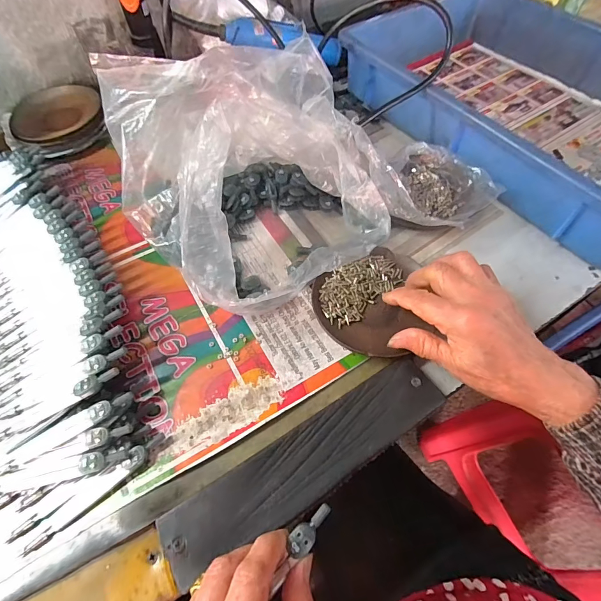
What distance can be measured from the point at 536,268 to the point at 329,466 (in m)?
0.289

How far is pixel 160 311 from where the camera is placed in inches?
13.76

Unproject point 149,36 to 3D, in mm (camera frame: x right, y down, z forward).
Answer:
(-202, -353, 484)

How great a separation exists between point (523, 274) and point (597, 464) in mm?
183

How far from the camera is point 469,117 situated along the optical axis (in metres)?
0.373

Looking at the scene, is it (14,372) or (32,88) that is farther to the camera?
(32,88)

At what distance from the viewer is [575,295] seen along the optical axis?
0.347m

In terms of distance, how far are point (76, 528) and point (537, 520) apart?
3.054 feet

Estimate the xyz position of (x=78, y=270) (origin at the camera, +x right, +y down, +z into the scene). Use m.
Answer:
(-0.203, -0.027, 0.332)

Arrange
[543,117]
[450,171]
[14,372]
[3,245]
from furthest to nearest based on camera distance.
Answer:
[543,117] > [450,171] > [3,245] > [14,372]

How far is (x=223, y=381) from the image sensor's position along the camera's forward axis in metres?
0.310

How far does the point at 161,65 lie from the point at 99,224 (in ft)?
0.598

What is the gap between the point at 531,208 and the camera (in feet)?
1.258

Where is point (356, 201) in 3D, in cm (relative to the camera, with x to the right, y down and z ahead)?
(5.9, -10.2, 37.6)

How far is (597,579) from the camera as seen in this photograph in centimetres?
51.5

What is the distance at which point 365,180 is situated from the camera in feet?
1.193

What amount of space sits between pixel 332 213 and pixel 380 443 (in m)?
0.248

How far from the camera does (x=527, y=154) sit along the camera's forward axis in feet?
1.131

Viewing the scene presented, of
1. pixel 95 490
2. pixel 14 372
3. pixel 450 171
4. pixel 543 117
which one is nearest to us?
pixel 95 490

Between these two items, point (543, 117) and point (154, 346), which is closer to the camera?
point (154, 346)

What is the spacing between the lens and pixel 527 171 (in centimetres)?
36.1

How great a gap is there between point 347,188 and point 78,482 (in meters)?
0.344
